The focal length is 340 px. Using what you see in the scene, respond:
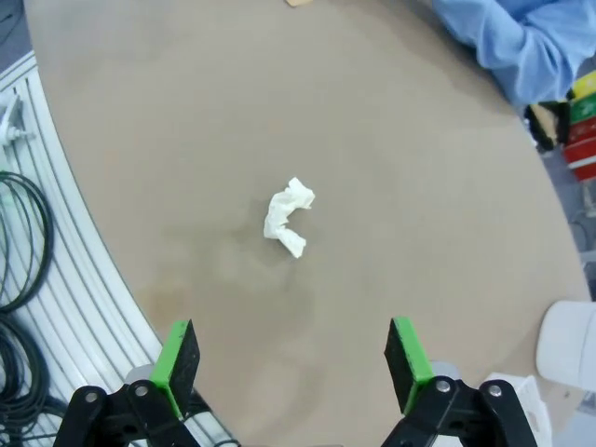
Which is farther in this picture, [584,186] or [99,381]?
[584,186]

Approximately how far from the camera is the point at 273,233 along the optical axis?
1.091 ft

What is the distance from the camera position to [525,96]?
0.401 metres

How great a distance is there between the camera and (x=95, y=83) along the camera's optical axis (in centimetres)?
32.0

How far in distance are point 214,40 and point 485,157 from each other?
390mm

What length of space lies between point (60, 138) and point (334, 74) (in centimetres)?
33.4

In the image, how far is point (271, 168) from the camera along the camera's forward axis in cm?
35.3

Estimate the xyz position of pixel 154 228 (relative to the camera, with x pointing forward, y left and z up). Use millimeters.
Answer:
(323, 146, 3)

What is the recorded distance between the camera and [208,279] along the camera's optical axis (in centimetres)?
33.0

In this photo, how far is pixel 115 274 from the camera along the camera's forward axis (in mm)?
433

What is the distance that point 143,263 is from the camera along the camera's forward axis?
1.043 ft

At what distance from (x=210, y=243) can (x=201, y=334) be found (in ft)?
0.307

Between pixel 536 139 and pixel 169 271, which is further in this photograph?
pixel 536 139

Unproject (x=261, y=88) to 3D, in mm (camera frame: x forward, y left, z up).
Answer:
(359, 41, 163)

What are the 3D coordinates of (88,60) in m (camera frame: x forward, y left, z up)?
(0.319, 0.256, 0.210)

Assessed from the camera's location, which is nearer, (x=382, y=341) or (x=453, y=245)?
(x=382, y=341)

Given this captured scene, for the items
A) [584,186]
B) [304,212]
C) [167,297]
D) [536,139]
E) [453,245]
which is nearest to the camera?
[167,297]

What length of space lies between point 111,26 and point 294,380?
1.578ft

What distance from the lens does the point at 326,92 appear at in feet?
1.230

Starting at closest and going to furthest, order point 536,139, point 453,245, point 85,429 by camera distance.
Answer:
1. point 85,429
2. point 453,245
3. point 536,139

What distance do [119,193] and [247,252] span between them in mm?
149

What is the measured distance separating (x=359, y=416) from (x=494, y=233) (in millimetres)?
296

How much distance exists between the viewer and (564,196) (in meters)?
1.655
